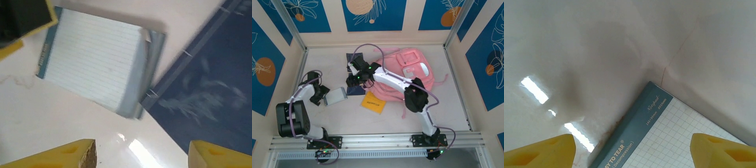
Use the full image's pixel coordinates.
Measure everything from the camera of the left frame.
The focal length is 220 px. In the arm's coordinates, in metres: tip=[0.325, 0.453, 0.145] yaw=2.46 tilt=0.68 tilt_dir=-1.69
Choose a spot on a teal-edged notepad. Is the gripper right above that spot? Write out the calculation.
Teal-edged notepad: at (96, 62)
Going straight down, the gripper lands at: (191, 120)
Offset right in the picture ≈ -0.102 m
Offset up in the picture ≈ 0.055 m
Picture right, in the arm's axes = (cos(yaw), sin(yaw)) = (cos(2.46), sin(2.46)) = (-0.777, 0.630)
Picture up, in the arm's axes = (-sin(yaw), cos(yaw)) = (-0.630, -0.777)
Move = offset right × picture right + offset up × picture up = -0.102 × (-0.777, 0.630) + 0.055 × (-0.630, -0.777) = (0.045, -0.107) m
Goal = tip + move = (0.325, 0.453) + (0.045, -0.107) = (0.370, 0.346) m
Distance to move = √(0.045² + (-0.107)²) = 0.116 m
Lined up (within 0.02 m)? 0.116 ≥ 0.02, so no
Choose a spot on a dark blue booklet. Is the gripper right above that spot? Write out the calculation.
Dark blue booklet: at (242, 75)
Going straight down, the gripper lands at: (191, 120)
Offset right in the picture ≈ 0.042 m
Offset up in the picture ≈ 0.038 m
Picture right, in the arm's axes = (cos(yaw), sin(yaw)) = (cos(2.46), sin(2.46)) = (-0.777, 0.630)
Picture up, in the arm's axes = (-sin(yaw), cos(yaw)) = (-0.630, -0.777)
Move = offset right × picture right + offset up × picture up = 0.042 × (-0.777, 0.630) + 0.038 × (-0.630, -0.777) = (-0.057, -0.003) m
Goal = tip + move = (0.325, 0.453) + (-0.057, -0.003) = (0.268, 0.450) m
Distance to move = √((-0.057)² + (-0.003)²) = 0.057 m
Lined up (within 0.02 m)? 0.057 ≥ 0.02, so no
